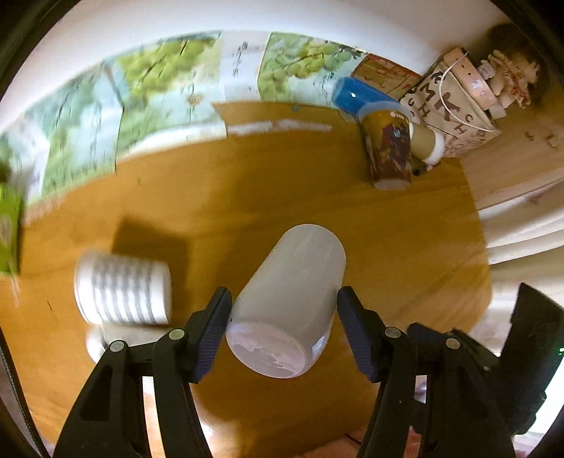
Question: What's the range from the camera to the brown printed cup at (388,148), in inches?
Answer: Approximately 9.6 inches

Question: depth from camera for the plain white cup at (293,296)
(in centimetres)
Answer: Approximately 10.5 centimetres

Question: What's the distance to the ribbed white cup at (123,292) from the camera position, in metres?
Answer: Approximately 0.137 metres

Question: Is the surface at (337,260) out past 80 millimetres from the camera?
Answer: Yes

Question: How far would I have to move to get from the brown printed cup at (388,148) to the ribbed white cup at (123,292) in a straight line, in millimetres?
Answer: Approximately 332 millimetres

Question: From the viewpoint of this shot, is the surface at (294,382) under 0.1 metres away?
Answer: No

